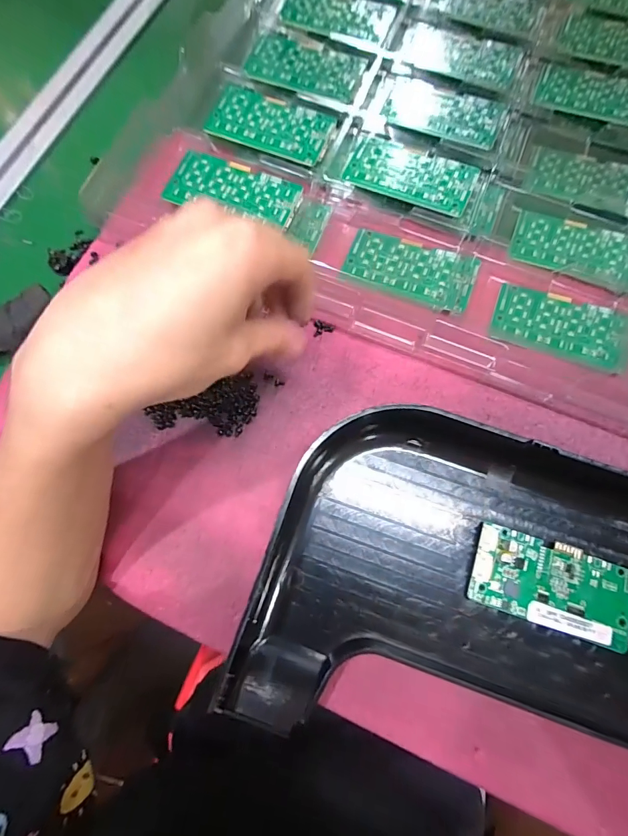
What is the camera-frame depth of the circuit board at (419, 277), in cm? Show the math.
Edges: (349, 250), (473, 288)
Real size parallel to the image plane ≈ 9.6 cm
Size in the image = √((473 - 349)² + (288 - 250)²) = 130 px
Focal length ≈ 400 px
Distance from the camera = focal length × real size / size in the image = 400 × 9.6 / 130 = 29.5 cm
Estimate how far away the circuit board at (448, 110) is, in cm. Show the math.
Edges: (383, 87), (503, 122)
Real size parallel to the image plane ≈ 10.0 cm
Size in the image = √((503 - 383)² + (122 - 87)²) = 125 px
Distance from the camera = focal length × real size / size in the image = 400 × 10.0 / 125 = 32.0 cm
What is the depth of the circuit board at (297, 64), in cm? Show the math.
Edges: (251, 51), (359, 85)
Real size parallel to the image plane ≈ 9.2 cm
Size in the image = √((359 - 251)² + (85 - 51)²) = 113 px
Distance from the camera = focal length × real size / size in the image = 400 × 9.2 / 113 = 32.6 cm
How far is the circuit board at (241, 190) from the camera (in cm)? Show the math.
Edges: (170, 177), (298, 206)
Real size parallel to the image plane ≈ 9.7 cm
Size in the image = √((298 - 170)² + (206 - 177)²) = 131 px
Distance from the camera = focal length × real size / size in the image = 400 × 9.7 / 131 = 29.6 cm
